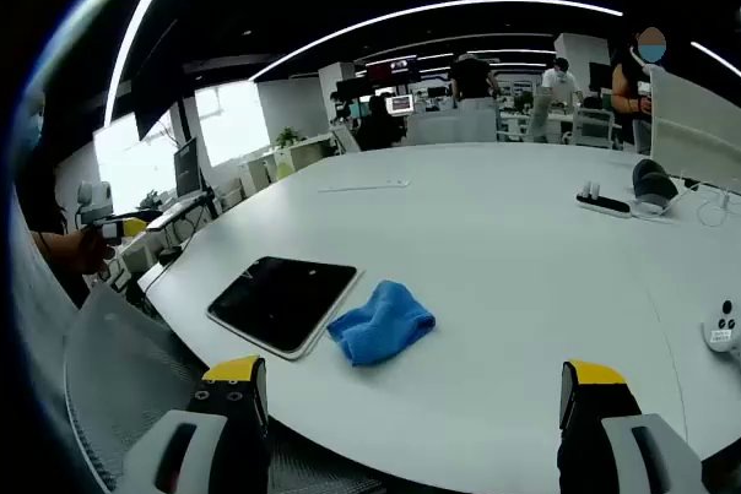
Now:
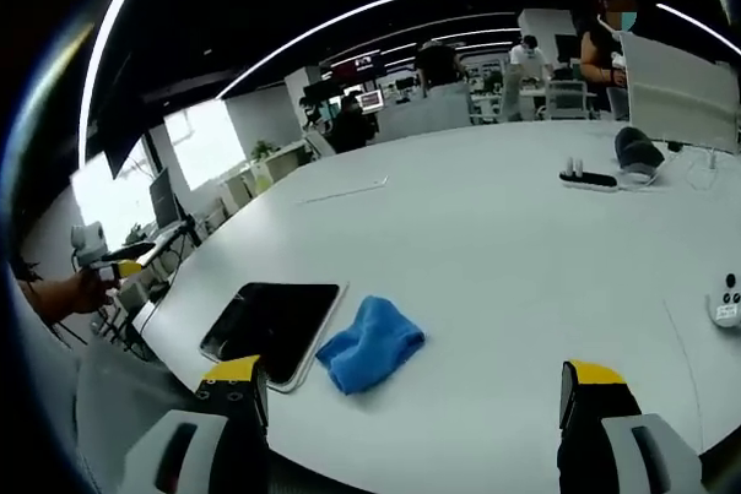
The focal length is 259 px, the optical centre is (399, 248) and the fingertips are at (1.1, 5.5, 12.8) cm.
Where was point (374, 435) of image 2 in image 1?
[376, 409]
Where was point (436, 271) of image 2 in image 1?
[450, 267]
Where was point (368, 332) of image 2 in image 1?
[382, 311]
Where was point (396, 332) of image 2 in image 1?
[408, 315]
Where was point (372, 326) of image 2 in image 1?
[387, 305]
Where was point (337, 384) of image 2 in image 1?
[348, 353]
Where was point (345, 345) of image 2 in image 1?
[357, 320]
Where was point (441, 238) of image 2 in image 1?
[457, 238]
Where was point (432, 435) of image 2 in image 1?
[433, 416]
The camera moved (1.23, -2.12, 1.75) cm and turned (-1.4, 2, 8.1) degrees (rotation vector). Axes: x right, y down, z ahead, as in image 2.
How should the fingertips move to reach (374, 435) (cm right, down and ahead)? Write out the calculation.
In image 1: (376, 409)
Lens distortion: too large to triangulate
Depth ≈ 17.2 cm
Right of the camera ≈ -2.1 cm
Down from the camera ≈ 15.4 cm
Offset = (right, down, depth) - fingertips = (-2.1, 15.4, 17.2) - (1.1, 5.5, 12.8) = (-3.2, 9.9, 4.4) cm
Between the fingers? no
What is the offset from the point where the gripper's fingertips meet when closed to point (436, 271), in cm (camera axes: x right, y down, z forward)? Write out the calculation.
In image 1: (450, 267)
Lens distortion: small
With the camera's turn undone = (450, 267) rotated by (1.4, -2, -8.1) degrees = (442, 254)
Disparity in y = 254 - 271 = -17 px
Pixels from centre = 254 - 248 = 6 px
Depth = (focal length · move down - pixels from centre · move ahead) / disparity = (259 · (-2.12) - 6 · 1.75) / (-17) = (-549.08 - 10.5) / (-17) = -559.58 / (-17) = 32.9 cm
Right of the camera = (x - centre x) · depth / focal length = (436 - 399) · 32.9 / 259 = 4.7 cm
Down from the camera = (y - centre y) · depth / focal length = (271 - 248) · 32.9 / 259 = 2.9 cm
Offset = (right, down, depth) - fingertips = (4.7, 2.9, 32.9) - (1.1, 5.5, 12.8) = (3.6, -2.6, 20.1) cm
Between the fingers? no
